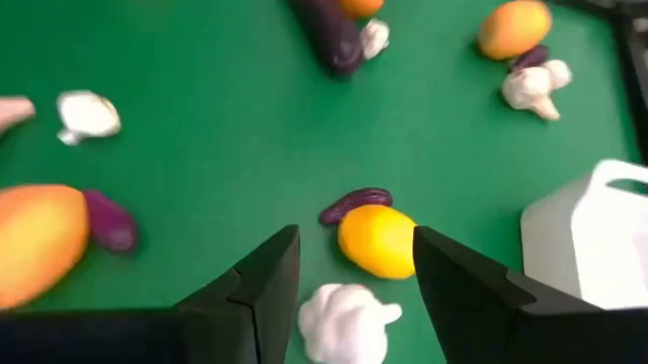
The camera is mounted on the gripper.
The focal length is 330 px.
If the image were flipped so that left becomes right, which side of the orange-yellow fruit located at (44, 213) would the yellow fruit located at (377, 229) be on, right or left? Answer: Left
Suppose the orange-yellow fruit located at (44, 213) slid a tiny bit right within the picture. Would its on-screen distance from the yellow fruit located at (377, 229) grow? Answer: No
